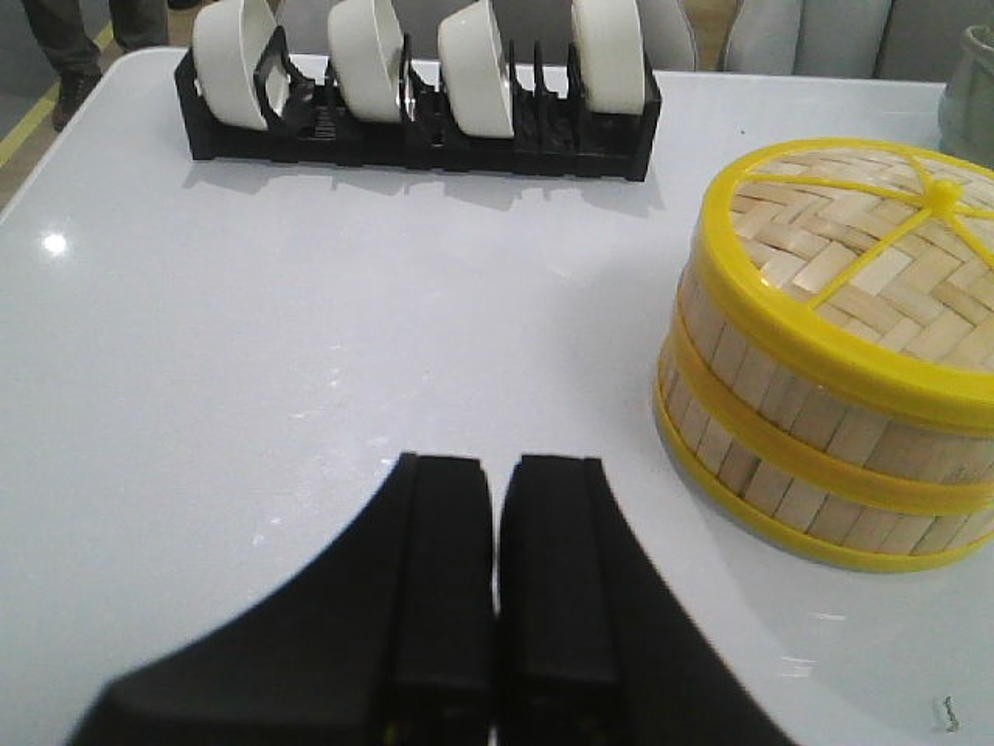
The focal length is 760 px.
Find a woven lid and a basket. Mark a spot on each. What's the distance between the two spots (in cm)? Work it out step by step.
Woven lid: pixel (844, 252), depth ≈ 36.7 cm
Basket: pixel (827, 376), depth ≈ 34.4 cm
Offset in the image plane ≈ 6.1 cm
Depth offset = 36.7 - 34.4 = 2.3 cm
Distance = √(offset in the image plane² + depth offset²) = √(6.1² + 2.3²) = 6.5 cm
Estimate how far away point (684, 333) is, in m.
0.436
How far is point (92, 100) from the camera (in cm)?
73.2
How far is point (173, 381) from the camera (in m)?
0.485
